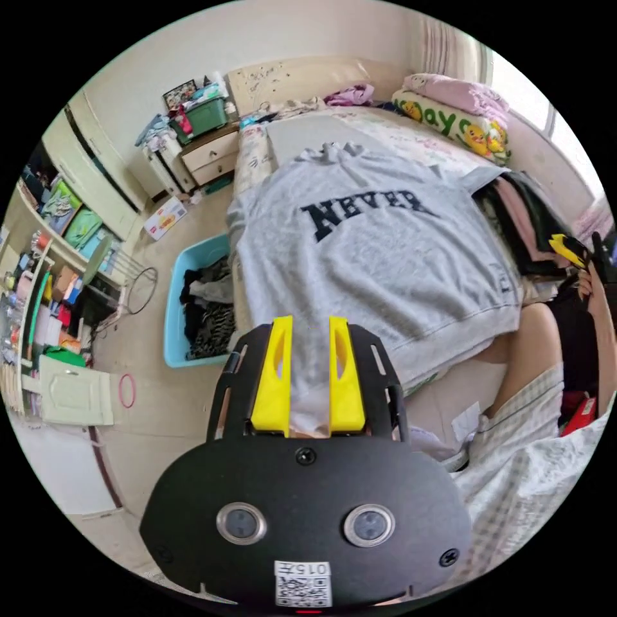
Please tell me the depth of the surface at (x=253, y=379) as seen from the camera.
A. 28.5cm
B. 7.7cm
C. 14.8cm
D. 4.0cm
B
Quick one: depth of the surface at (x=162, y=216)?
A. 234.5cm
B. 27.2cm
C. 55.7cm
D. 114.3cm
D
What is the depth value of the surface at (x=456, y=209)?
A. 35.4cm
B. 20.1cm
A
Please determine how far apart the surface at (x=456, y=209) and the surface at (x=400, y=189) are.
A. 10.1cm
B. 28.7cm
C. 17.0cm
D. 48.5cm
C
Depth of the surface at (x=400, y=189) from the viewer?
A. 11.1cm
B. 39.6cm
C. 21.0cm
B
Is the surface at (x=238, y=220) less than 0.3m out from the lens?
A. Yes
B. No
B
